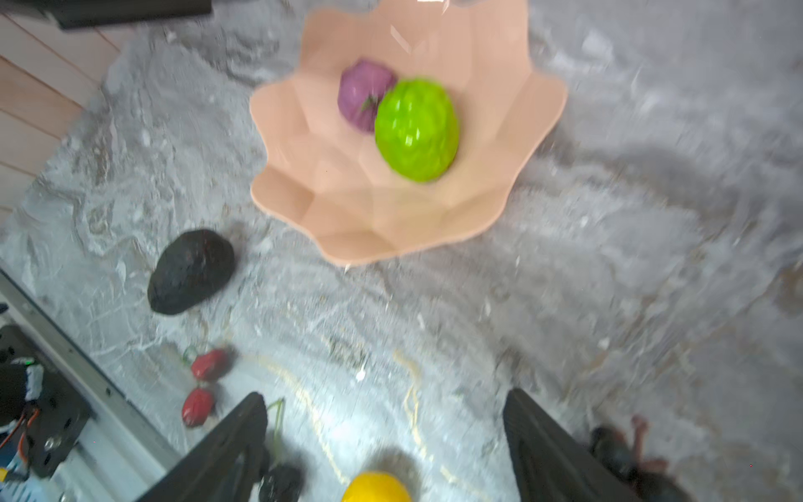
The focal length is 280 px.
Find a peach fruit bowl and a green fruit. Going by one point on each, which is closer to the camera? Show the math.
Peach fruit bowl: at (327, 185), depth ≈ 26.9 cm
Green fruit: at (416, 124), depth ≈ 20.3 cm
Comparison: 20.3 < 26.9
Closer to the camera: green fruit
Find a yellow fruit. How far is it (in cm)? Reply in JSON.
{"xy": [386, 485], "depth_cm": 18.9}
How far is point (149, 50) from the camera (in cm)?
45.4
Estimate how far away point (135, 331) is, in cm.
31.1
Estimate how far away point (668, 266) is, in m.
0.201
